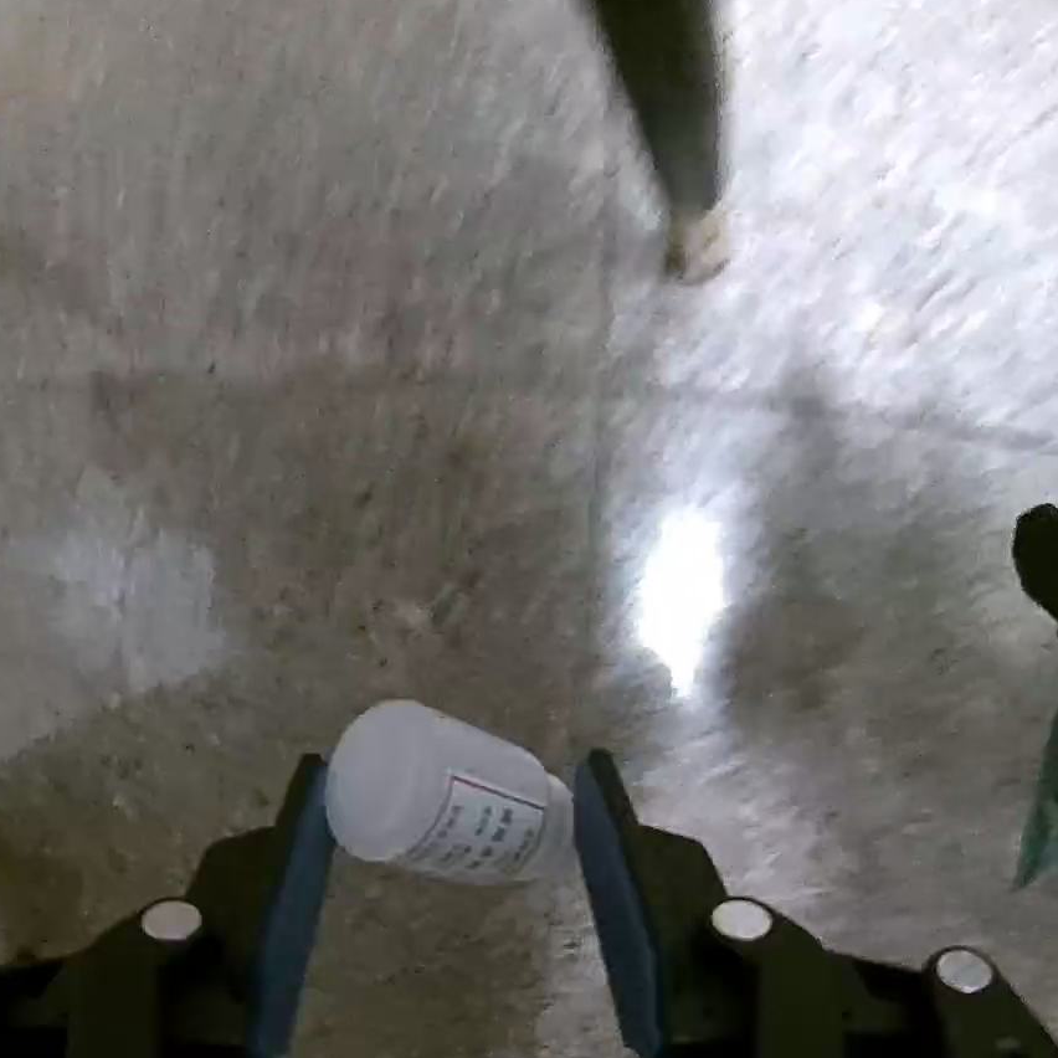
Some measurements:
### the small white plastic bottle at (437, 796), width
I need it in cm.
2.4 cm

